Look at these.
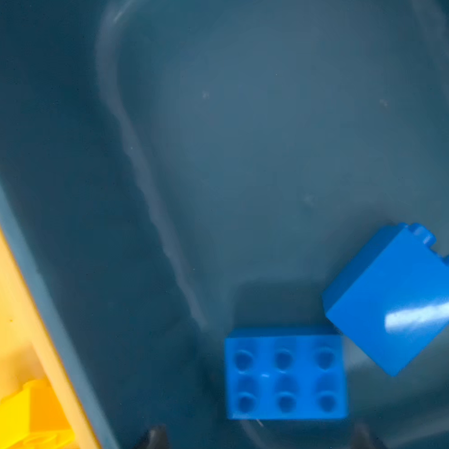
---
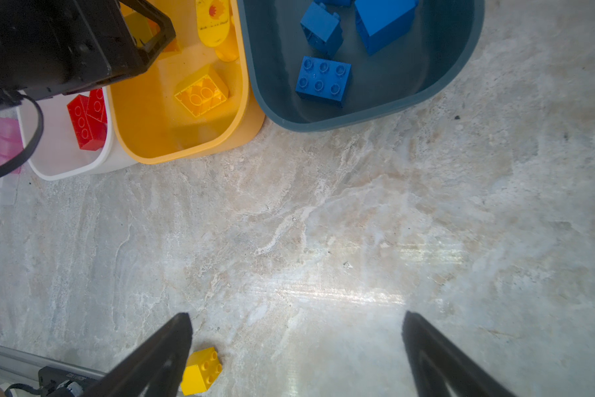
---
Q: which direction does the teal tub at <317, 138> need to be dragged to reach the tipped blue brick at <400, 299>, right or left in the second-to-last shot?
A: right
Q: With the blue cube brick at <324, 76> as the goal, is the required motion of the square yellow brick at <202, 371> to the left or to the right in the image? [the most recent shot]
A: right
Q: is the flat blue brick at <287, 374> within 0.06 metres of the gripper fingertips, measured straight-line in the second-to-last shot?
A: yep
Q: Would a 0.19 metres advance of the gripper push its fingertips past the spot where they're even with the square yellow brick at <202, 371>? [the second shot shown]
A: yep
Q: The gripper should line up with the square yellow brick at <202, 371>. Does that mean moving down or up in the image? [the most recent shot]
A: down
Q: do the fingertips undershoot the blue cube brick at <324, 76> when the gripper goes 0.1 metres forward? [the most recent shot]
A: yep
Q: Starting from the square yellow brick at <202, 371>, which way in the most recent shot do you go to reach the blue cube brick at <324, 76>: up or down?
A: up
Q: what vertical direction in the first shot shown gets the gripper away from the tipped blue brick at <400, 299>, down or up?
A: down
